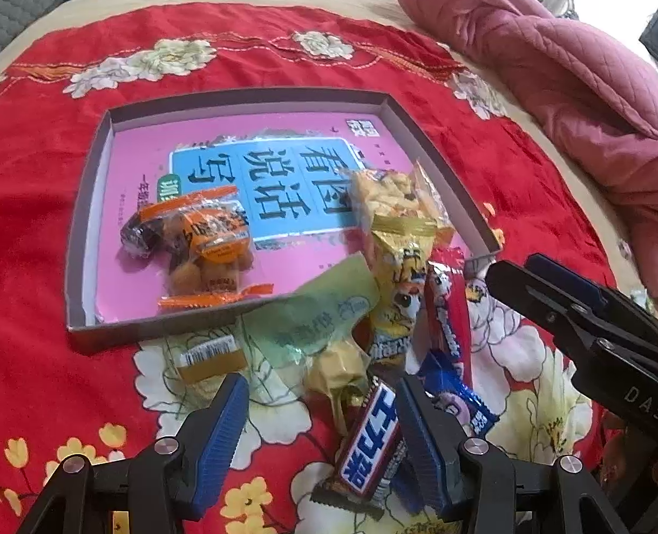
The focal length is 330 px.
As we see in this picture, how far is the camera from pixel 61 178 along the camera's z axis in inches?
8.13

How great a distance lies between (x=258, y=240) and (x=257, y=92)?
17.0cm

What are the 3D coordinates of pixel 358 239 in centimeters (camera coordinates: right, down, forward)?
(2.2, -2.0, 24.9)

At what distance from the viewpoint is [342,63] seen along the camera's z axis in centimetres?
40.3

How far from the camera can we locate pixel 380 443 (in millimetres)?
145

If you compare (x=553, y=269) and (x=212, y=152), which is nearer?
(x=553, y=269)

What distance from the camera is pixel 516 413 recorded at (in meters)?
0.194

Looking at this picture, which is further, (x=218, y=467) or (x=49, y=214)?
(x=49, y=214)

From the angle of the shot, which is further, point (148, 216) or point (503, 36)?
point (503, 36)

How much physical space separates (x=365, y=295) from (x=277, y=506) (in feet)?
0.409

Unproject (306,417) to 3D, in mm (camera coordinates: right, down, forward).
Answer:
(-13, 86, 176)

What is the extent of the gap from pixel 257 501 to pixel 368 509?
6.1 centimetres

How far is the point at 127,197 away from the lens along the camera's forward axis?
0.223 m

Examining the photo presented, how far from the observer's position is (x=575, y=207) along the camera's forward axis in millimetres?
385

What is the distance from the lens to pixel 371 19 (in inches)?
24.20

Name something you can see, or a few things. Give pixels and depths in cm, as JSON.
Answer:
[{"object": "orange peanut packet", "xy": [203, 250], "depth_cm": 16.8}, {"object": "small gold packet", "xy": [339, 368], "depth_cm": 16.9}, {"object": "shallow grey tray", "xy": [87, 228], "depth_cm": 18.7}, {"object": "pink quilt", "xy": [575, 88], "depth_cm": 48.3}, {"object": "yellow puffed-snack packet", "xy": [392, 196], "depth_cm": 24.2}]

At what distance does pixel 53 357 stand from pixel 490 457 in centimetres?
21.4

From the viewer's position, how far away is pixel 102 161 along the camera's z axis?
8.92 inches
